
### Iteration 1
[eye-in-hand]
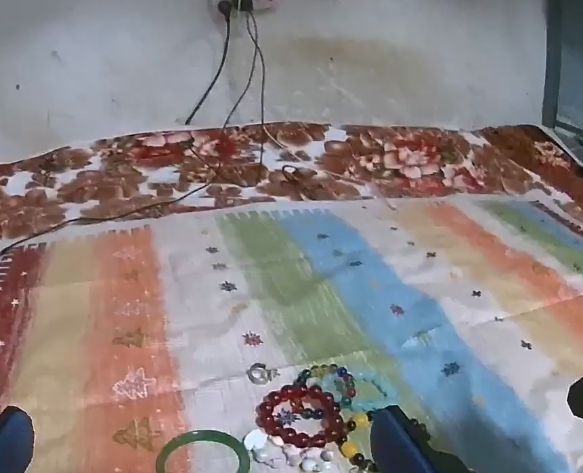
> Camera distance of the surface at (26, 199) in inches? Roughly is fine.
around 31in
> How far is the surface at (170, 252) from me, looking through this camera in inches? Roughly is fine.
around 25in
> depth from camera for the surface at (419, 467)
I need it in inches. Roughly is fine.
around 3in
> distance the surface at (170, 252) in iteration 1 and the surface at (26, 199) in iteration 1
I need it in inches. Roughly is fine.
around 17in
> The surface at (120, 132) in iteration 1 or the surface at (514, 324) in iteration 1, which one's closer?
the surface at (514, 324) in iteration 1

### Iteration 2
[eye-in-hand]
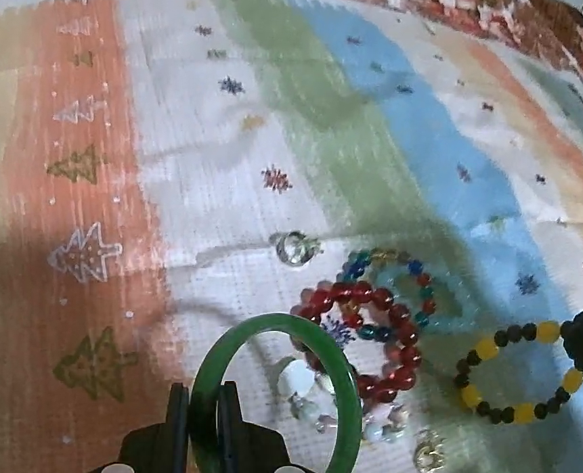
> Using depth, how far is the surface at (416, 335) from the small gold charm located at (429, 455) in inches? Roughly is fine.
around 3in

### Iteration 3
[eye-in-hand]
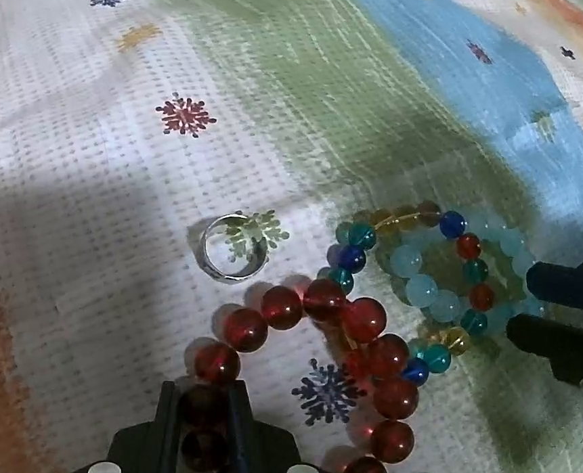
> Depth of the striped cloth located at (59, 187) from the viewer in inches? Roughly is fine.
around 5in
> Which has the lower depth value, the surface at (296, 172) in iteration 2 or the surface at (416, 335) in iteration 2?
the surface at (416, 335) in iteration 2
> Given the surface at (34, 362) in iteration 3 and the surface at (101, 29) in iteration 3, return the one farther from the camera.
the surface at (101, 29) in iteration 3
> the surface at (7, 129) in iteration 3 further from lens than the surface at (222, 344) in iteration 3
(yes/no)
yes
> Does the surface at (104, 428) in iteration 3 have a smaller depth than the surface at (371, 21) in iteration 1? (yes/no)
yes
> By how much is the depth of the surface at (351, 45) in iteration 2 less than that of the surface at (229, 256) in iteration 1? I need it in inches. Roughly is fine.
6in
